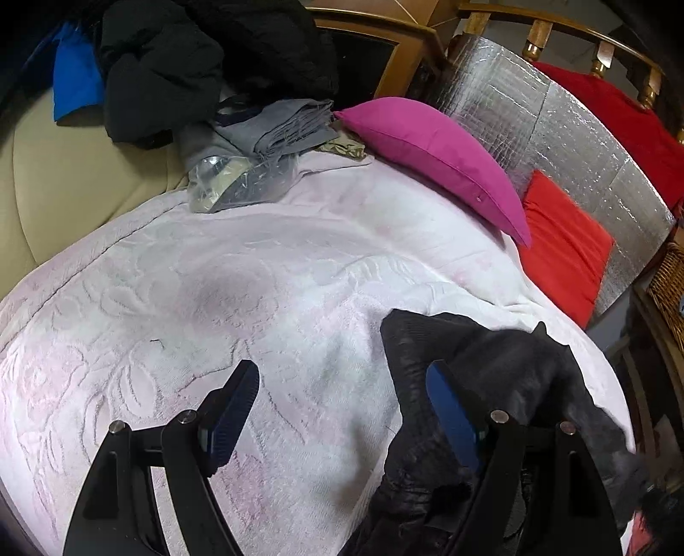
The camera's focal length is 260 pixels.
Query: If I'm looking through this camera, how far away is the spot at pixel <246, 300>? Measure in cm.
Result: 23.7 cm
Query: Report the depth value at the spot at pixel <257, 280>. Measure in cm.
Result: 26.0 cm
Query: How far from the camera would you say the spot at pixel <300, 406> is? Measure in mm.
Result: 181 mm
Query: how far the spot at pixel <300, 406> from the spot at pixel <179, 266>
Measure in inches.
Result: 7.6 in
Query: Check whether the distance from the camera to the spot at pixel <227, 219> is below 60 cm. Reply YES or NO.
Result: YES
